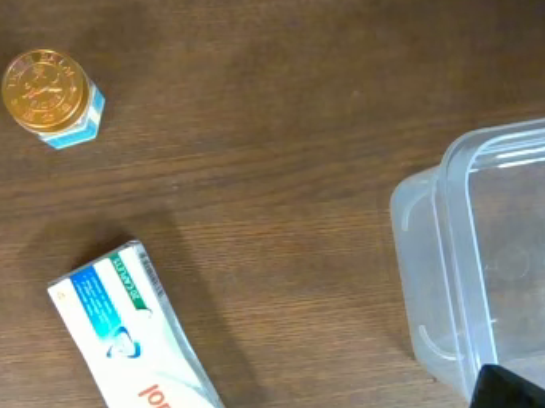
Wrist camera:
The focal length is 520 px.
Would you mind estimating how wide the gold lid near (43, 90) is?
3.9 cm
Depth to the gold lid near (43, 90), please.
24.1 cm
